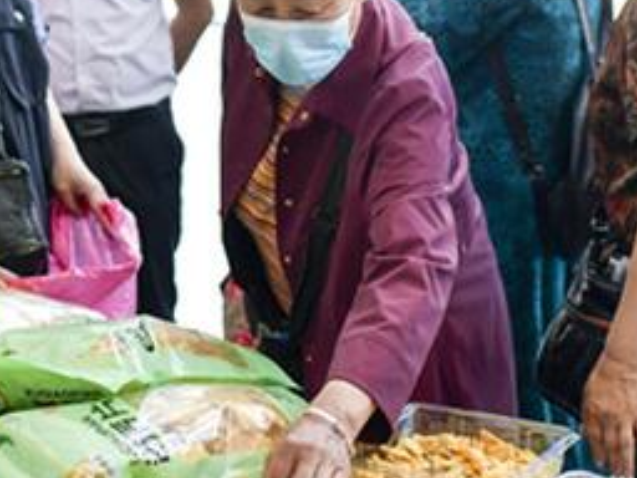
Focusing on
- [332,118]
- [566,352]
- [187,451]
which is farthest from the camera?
[566,352]

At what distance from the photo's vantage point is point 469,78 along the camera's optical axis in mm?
2517

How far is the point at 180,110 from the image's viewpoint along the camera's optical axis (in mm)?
7817

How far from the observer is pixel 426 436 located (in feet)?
4.86

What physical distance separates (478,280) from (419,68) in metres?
0.28

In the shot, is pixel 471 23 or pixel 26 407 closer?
pixel 26 407

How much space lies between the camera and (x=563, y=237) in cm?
252

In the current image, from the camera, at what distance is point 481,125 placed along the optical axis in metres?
2.51

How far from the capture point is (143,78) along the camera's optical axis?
3180 millimetres

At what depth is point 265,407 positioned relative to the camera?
1.43 m

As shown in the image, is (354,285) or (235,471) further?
(354,285)

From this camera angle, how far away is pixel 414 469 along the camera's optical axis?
4.56 ft

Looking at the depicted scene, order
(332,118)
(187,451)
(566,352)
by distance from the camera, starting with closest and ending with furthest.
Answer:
(187,451), (332,118), (566,352)

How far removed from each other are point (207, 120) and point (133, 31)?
4.33 metres

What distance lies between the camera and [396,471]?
1387 mm

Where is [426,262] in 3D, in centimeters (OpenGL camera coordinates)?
(11, -2, -152)

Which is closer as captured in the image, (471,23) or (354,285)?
(354,285)

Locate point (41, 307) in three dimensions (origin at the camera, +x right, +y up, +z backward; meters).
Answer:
(-0.29, -0.07, -1.58)

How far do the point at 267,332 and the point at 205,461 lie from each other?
520 millimetres

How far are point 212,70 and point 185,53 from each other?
599cm

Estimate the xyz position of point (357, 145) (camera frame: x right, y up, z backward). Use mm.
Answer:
(41, 99, -1625)

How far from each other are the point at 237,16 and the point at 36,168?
25.1 inches

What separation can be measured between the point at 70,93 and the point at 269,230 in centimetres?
146
